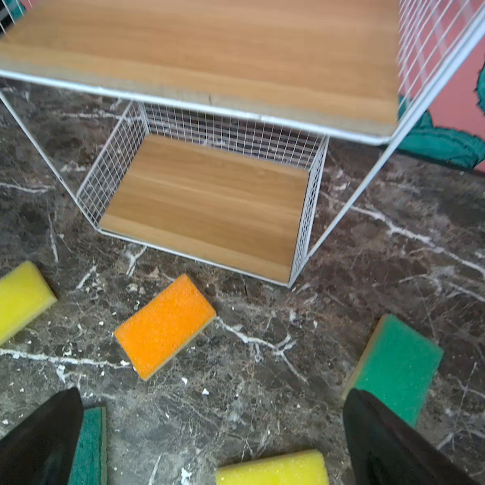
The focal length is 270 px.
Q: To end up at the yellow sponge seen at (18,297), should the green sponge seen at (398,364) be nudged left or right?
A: left
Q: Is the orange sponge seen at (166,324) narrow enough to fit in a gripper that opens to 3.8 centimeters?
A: no
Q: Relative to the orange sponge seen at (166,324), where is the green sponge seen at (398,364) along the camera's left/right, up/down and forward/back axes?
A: right 27.8 centimeters / down 3.8 centimeters / back 2.5 centimeters
